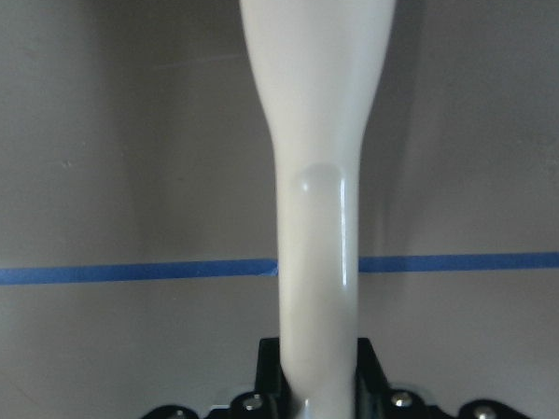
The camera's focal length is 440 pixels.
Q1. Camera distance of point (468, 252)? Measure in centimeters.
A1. Maybe 22 centimeters.

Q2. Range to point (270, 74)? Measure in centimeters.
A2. The camera is 13 centimeters from point (270, 74).

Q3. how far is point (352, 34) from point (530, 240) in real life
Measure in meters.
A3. My estimate is 0.16 meters.

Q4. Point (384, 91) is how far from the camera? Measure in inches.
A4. Somewhere near 7 inches.

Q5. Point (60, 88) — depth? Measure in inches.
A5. About 7 inches from the camera.

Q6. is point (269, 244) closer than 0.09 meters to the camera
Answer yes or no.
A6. No.

